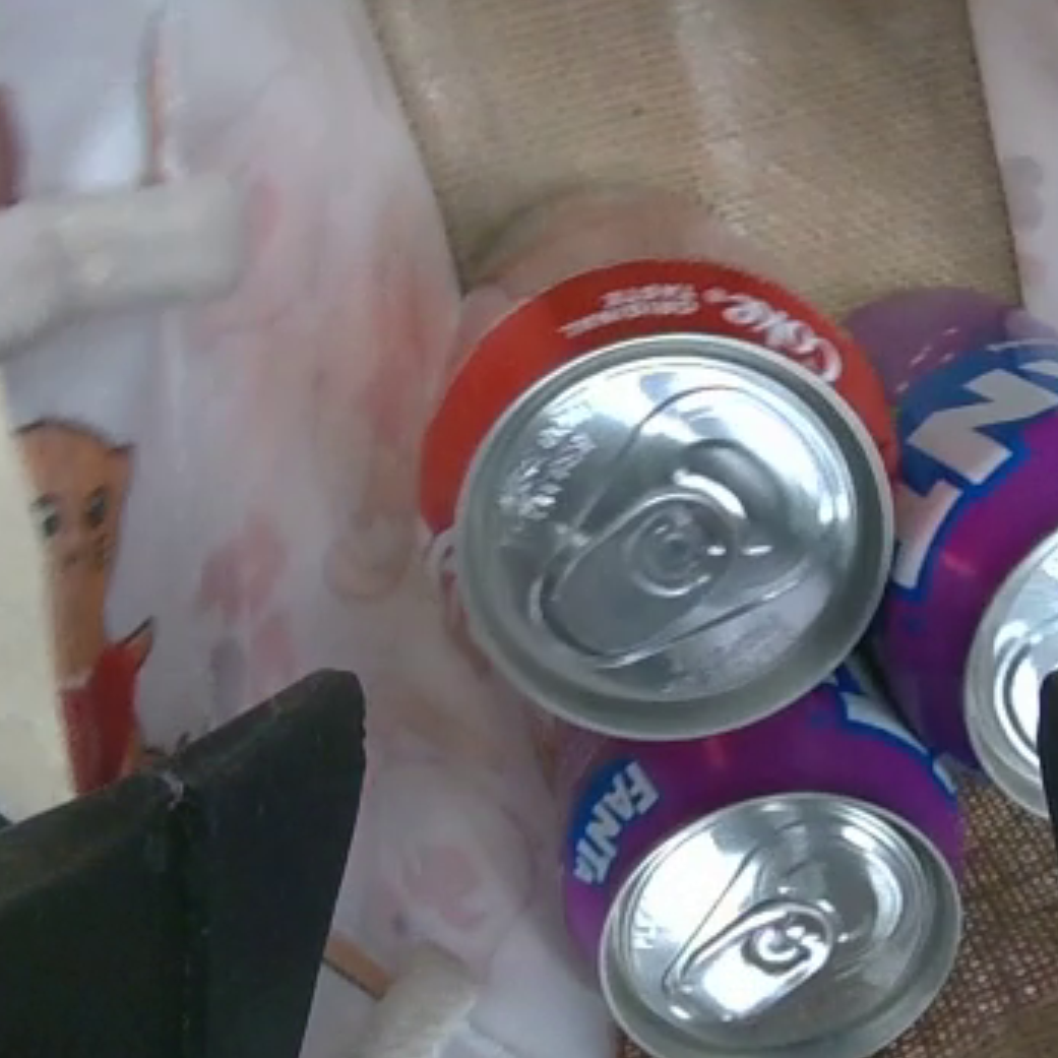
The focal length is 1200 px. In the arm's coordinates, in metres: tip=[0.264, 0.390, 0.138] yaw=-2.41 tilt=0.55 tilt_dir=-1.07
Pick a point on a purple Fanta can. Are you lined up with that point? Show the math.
Purple Fanta can: pixel (766, 928)
Going straight down, the gripper lands at: (696, 677)
Offset right in the picture ~ 0.010 m
Offset up in the picture ~ -0.041 m
Picture right, in the arm's axes = (cos(yaw), sin(yaw)) = (cos(-2.41), sin(-2.41)) = (-0.744, -0.668)
Picture up, in the arm's axes = (-sin(yaw), cos(yaw)) = (0.668, -0.744)
Move = offset right * picture right + offset up * picture up = 0.010 * (-0.744, -0.668) + (-0.041) * (0.668, -0.744) = (-0.035, 0.024) m
Goal = tip + move = (0.264, 0.390) + (-0.035, 0.024) = (0.229, 0.414) m
Length of the move = sqrt((-0.035)**2 + 0.024**2) = 0.042 m
Lined up (within 0.02 m)? 0.042 >= 0.02, so no
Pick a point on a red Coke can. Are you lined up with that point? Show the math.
Red Coke can: pixel (666, 529)
Going straight down, the gripper lands at: (696, 677)
Offset right in the picture ~ -0.003 m
Offset up in the picture ~ 0.020 m
Picture right, in the arm's axes = (cos(yaw), sin(yaw)) = (cos(-2.41), sin(-2.41)) = (-0.744, -0.668)
Picture up, in the arm's axes = (-sin(yaw), cos(yaw)) = (0.668, -0.744)
Move = offset right * picture right + offset up * picture up = -0.003 * (-0.744, -0.668) + 0.020 * (0.668, -0.744) = (0.016, -0.013) m
Goal = tip + move = (0.264, 0.390) + (0.016, -0.013) = (0.280, 0.377) m
Length of the move = sqrt(0.016**2 + (-0.013)**2) = 0.021 m
Lined up (within 0.02 m)? 0.021 >= 0.02, so no
